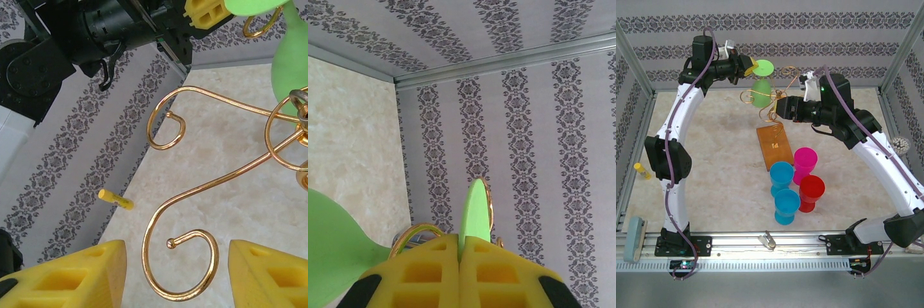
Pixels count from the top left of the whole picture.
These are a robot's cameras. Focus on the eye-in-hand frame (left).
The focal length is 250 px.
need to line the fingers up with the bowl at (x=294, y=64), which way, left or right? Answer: right
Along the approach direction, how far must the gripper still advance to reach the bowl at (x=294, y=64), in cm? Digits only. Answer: 16.4
